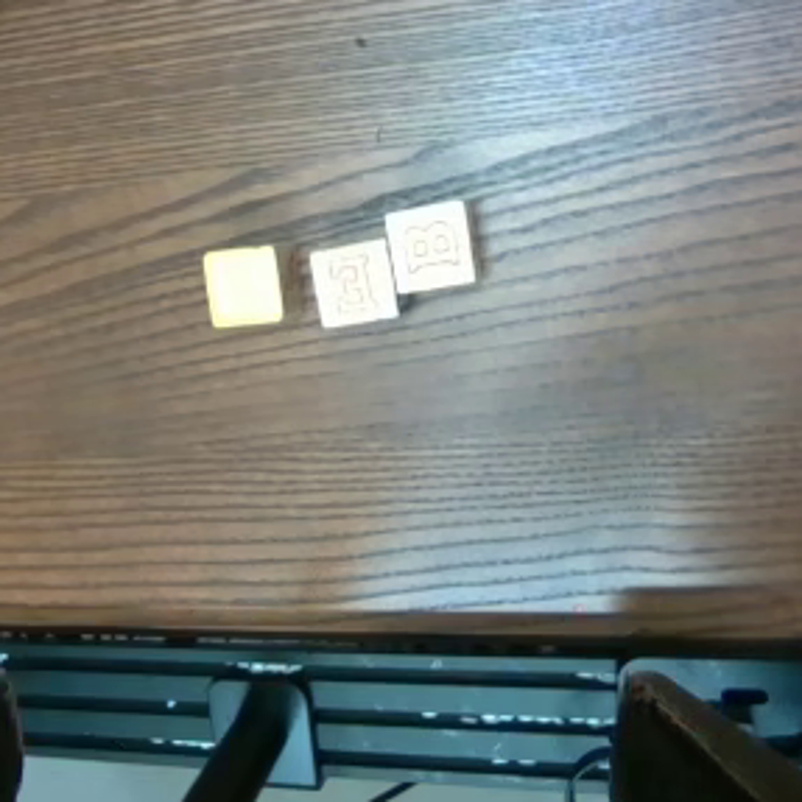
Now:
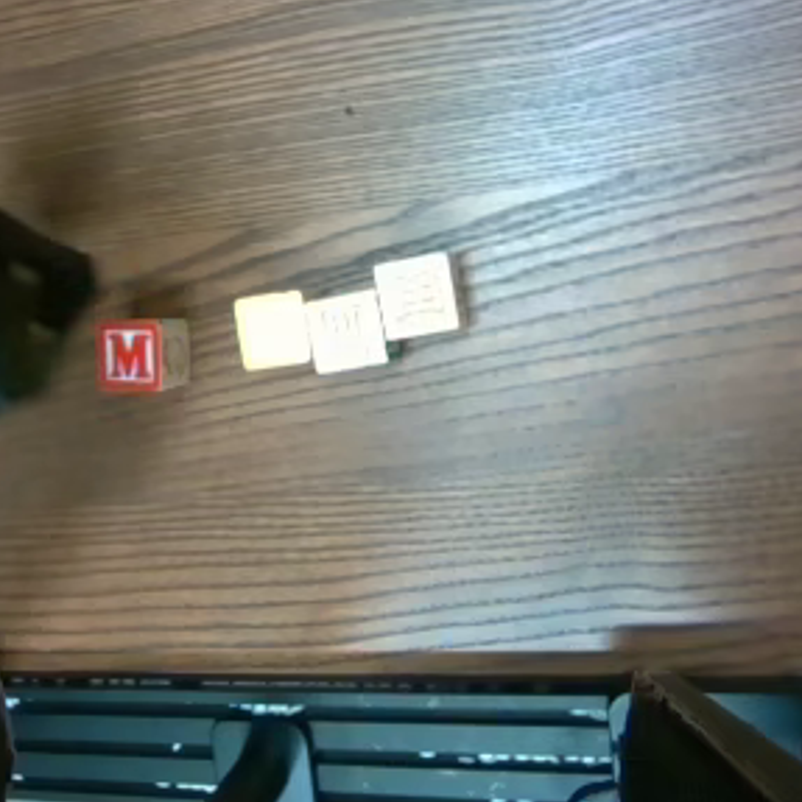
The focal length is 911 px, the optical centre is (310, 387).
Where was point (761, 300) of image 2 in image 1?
[793, 256]
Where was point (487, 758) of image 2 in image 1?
[490, 719]
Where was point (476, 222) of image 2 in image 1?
[494, 166]
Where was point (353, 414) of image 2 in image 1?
[358, 369]
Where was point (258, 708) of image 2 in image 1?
[256, 666]
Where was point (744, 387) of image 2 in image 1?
[771, 347]
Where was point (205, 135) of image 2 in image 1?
[203, 65]
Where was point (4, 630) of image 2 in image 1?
out of view
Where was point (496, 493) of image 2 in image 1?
[506, 451]
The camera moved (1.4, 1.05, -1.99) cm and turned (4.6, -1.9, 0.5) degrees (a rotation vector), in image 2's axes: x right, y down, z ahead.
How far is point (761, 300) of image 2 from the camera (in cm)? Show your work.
Same point in image 1: (793, 256)
Lens distortion: small
Without the rotation = (793, 256) rotated by (-4.6, 1.9, -0.5) degrees = (827, 324)
Disparity in x = 827 - 761 = 66 px
Pixels from centre = 827 - 310 = 517 px
Depth = (focal length * move right - pixels from centre * move ahead) / disparity = (911 * 1.4 - 517 * (-1.99)) / 66 = (1275.4 - (-1028.83)) / 66 = 2304.23 / 66 = 34.9 cm
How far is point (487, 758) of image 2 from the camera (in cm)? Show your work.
Same point in image 1: (490, 719)
Lens distortion: small
Without the rotation = (490, 719) rotated by (-4.6, 1.9, -0.5) degrees = (532, 806)
Disparity in y = 806 - 758 = 48 px
Pixels from centre = 806 - 387 = 419 px
Depth = (focal length * move down - pixels from centre * move ahead) / disparity = (911 * 1.05 - 419 * (-1.99)) / 48 = (956.55 - (-833.81)) / 48 = 1790.36 / 48 = 37.3 cm
